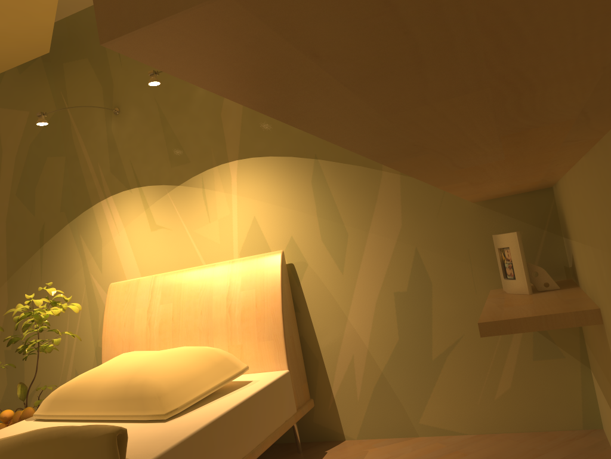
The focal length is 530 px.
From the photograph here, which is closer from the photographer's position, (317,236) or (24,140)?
(317,236)

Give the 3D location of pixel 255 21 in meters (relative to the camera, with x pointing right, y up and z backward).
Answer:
(-0.02, 0.09, -0.23)

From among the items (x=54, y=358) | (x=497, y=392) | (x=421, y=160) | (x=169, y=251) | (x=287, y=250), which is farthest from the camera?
(x=54, y=358)

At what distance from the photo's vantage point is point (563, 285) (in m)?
1.87

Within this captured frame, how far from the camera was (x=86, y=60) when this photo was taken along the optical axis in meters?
2.91

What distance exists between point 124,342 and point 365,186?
141 cm

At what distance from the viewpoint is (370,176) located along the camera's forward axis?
232 cm

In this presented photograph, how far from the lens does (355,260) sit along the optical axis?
2.35m

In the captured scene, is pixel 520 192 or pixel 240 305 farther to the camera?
pixel 240 305

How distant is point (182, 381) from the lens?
191cm

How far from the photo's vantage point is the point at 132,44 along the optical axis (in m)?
0.23

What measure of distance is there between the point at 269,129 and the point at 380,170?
1.88 feet

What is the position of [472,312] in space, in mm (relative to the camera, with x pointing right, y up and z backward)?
(686, -341, -2170)

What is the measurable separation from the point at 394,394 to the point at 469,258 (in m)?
0.67

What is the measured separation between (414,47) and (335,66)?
0.05 m

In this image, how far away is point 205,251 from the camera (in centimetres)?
264

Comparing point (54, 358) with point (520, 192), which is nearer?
point (520, 192)

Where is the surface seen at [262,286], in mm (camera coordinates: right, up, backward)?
(-195, -257, -2384)

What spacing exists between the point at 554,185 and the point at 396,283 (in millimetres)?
738

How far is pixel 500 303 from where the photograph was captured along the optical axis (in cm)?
173

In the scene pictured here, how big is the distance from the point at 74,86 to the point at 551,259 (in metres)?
2.57

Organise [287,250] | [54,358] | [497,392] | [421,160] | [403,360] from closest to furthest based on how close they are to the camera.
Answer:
[421,160], [497,392], [403,360], [287,250], [54,358]

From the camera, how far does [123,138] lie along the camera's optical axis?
282 cm
